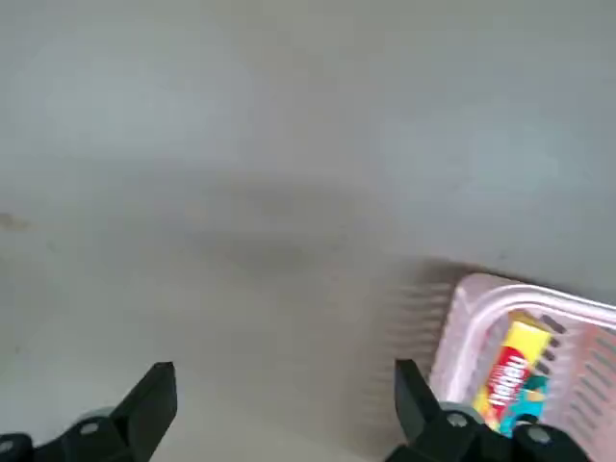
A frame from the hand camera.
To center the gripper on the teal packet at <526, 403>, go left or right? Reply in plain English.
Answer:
Relative to my fingers, the teal packet at <526, 403> is on my right.
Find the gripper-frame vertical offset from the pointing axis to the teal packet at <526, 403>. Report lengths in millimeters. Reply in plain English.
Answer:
For the arm to point straight at the teal packet at <526, 403>, its up/down shift in the gripper's own frame is 173 mm down.
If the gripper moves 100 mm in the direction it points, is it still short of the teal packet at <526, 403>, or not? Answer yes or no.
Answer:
yes
